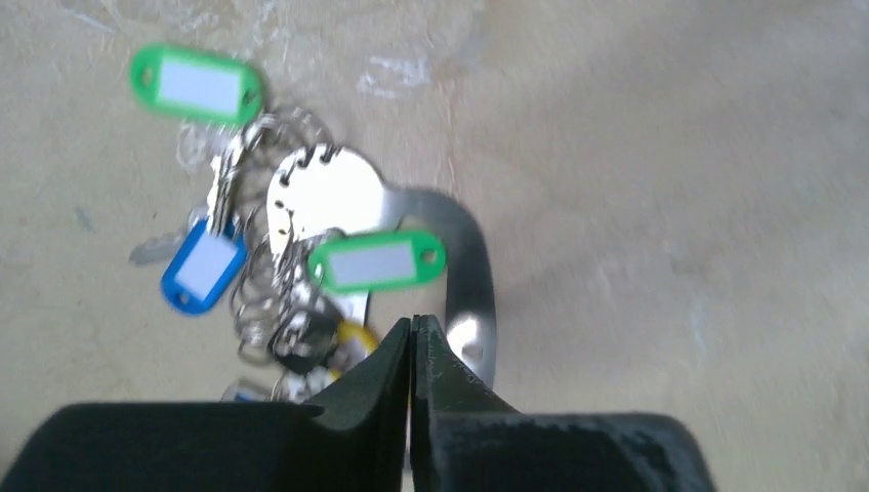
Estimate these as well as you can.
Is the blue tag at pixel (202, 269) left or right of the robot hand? left
